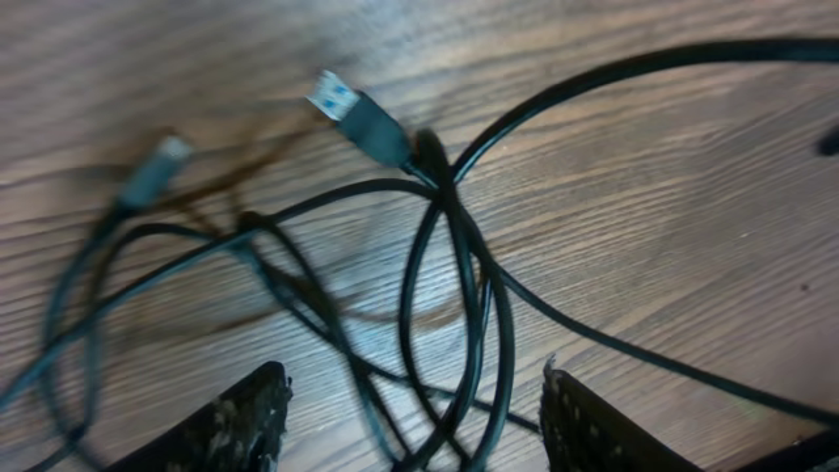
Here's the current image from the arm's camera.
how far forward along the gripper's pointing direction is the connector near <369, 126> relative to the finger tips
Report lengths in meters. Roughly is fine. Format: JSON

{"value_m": 0.10}

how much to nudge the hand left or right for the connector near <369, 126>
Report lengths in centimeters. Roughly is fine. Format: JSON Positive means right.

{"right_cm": -2}

